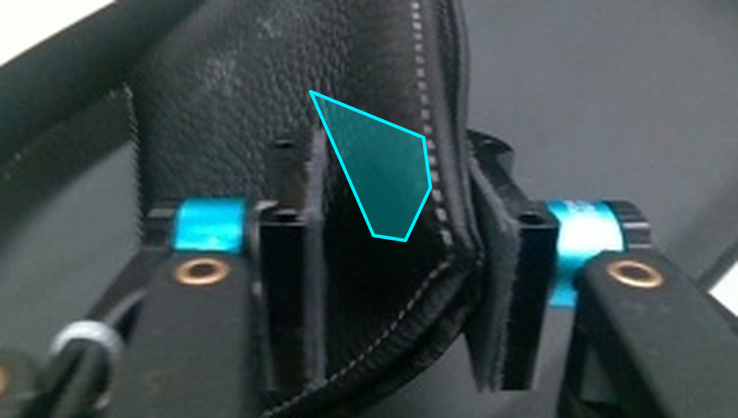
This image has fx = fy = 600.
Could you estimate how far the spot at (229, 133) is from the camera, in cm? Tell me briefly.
14.1 centimeters, roughly.
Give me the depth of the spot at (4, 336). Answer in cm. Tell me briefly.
Looks like 14.2 centimeters.
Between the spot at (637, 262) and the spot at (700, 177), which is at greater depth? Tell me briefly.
Farther: the spot at (700, 177)
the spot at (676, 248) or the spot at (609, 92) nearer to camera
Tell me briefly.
That's the spot at (676, 248).
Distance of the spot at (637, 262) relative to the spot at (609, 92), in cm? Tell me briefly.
Around 11.5 centimeters.
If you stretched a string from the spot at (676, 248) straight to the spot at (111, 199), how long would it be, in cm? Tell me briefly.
They're about 14.8 centimeters apart.
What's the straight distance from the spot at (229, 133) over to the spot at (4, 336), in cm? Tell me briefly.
Somewhere around 7.5 centimeters.
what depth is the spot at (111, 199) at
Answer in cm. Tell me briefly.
The spot at (111, 199) sits about 16.1 centimeters away.
